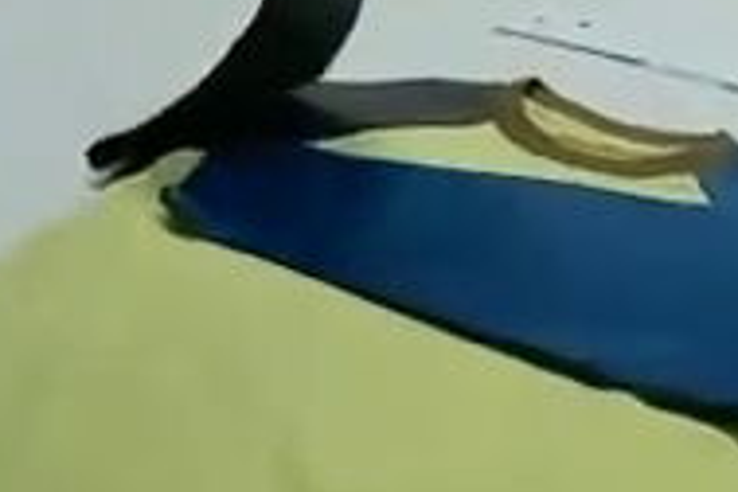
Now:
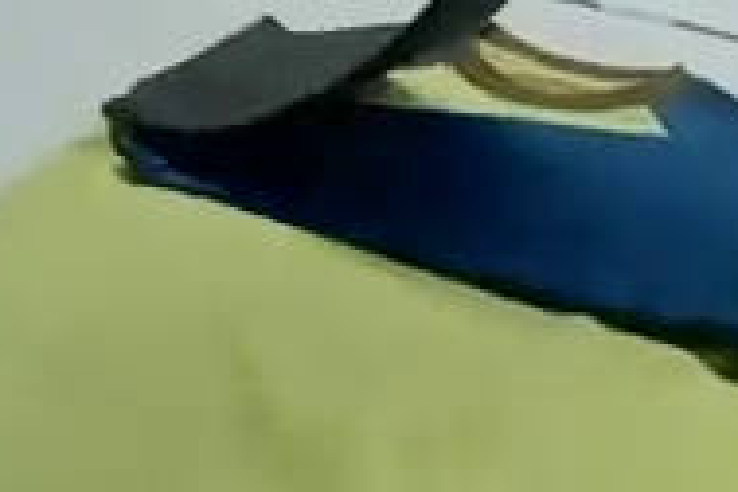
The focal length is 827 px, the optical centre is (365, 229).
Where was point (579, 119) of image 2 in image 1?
[623, 184]
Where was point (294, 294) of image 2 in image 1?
[336, 359]
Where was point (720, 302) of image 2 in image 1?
out of view
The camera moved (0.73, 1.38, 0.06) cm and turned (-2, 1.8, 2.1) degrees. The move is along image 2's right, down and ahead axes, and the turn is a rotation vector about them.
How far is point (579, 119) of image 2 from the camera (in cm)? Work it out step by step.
In image 1: (623, 184)
Lens distortion: too large to triangulate
Depth by eye: about 39.5 cm
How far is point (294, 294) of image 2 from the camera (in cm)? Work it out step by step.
In image 1: (336, 359)
Lens distortion: small
Without the rotation = (336, 359) rotated by (2, -1.8, -2.1) degrees = (314, 331)
Parallax in y = 331 - 294 = 37 px
Pixels from centre = 331 - 229 = 102 px
Depth = (focal length * move down - pixels from centre * move ahead) / parallax = (827 * 1.38 - 102 * 0.06) / 37 = (1141.26 - 6.12) / 37 = 1135.14 / 37 = 30.7 cm
